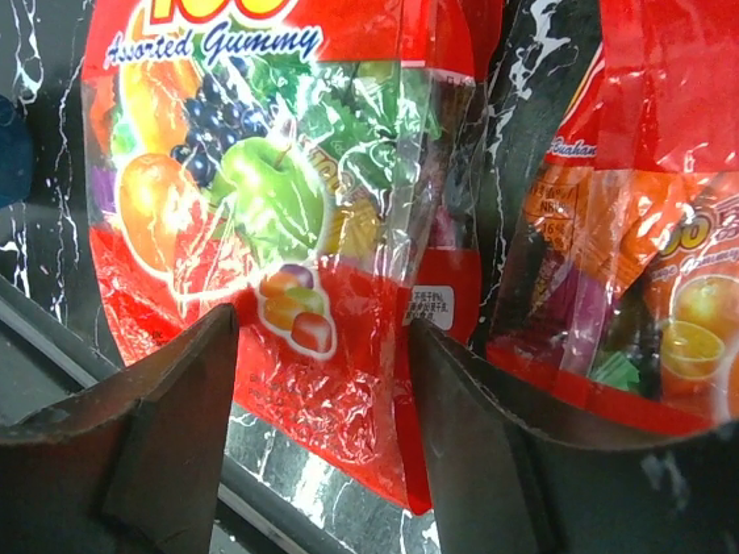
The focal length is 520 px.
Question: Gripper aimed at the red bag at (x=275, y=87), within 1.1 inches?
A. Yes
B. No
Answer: B. No

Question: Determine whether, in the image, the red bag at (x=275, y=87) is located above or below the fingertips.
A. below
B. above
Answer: B. above

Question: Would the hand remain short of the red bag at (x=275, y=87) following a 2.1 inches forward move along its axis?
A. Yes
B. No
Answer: B. No

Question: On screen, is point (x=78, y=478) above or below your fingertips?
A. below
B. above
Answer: A. below

